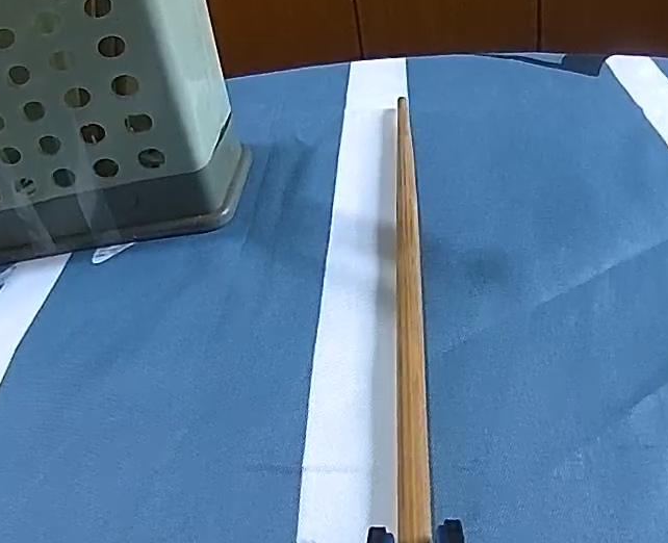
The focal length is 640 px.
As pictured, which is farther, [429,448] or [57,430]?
[57,430]

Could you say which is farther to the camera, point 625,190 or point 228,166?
point 228,166

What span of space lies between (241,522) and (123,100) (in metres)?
0.14

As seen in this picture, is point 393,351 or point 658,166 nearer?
point 393,351

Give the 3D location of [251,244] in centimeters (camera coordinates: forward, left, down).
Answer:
(21.6, 2.8, -0.9)

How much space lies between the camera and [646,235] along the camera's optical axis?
7.48 inches

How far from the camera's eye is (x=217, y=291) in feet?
0.66

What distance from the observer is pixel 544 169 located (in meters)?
0.23

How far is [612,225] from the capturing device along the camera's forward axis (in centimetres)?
19.7

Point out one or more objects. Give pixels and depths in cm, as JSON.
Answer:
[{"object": "darker brown wooden chopstick", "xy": [409, 356], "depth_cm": 16.1}]

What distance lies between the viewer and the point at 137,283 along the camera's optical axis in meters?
0.21

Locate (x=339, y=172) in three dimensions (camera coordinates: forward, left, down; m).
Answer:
(0.243, -0.002, -0.038)

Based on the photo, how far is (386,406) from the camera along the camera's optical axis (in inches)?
6.08

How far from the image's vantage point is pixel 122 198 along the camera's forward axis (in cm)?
22.4

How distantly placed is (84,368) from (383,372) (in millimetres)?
92

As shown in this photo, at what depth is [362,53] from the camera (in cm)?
132.9

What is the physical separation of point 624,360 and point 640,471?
0.112 ft

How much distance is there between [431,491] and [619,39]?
1400 millimetres
